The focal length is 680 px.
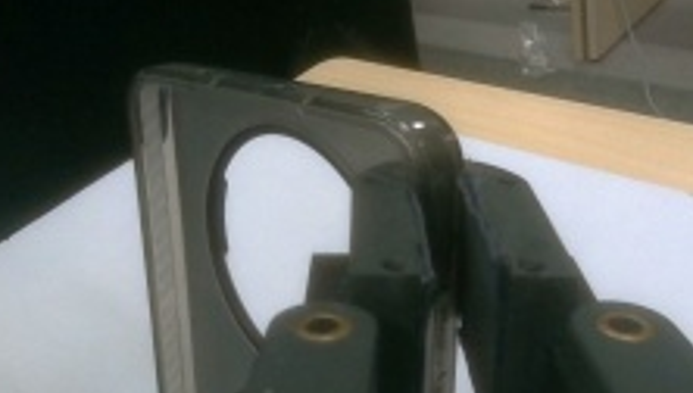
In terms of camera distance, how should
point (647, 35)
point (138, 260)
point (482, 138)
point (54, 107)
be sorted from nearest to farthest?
point (138, 260), point (482, 138), point (54, 107), point (647, 35)

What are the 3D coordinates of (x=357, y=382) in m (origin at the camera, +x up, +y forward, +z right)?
(-0.016, 0.061, 0.001)

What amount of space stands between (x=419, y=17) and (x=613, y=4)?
29.47 inches

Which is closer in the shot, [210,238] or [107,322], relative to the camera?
[210,238]

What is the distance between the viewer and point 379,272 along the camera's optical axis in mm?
77

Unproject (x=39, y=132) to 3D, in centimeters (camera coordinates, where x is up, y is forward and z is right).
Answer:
(10.3, 109.1, -48.7)

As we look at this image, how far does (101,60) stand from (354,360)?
4.039 feet

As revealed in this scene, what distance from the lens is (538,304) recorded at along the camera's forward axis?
7.2cm

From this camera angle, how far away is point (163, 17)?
4.296 ft

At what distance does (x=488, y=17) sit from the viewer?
222.3 centimetres

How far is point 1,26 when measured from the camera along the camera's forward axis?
3.334 feet

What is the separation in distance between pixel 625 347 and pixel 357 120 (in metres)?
0.065

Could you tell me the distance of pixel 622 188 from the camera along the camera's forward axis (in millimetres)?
390

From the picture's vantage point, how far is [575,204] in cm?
39.0

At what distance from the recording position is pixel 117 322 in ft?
1.324

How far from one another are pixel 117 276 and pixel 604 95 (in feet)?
5.009

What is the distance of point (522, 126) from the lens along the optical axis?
500 mm

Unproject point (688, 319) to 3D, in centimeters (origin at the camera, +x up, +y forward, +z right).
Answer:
(-5.7, 30.7, 15.7)

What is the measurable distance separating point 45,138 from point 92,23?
0.218 m

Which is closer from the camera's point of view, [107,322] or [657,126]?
[107,322]

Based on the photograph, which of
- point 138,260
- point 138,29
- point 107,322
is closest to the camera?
point 107,322

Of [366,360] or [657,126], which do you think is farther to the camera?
[657,126]

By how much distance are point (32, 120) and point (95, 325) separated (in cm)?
78.1
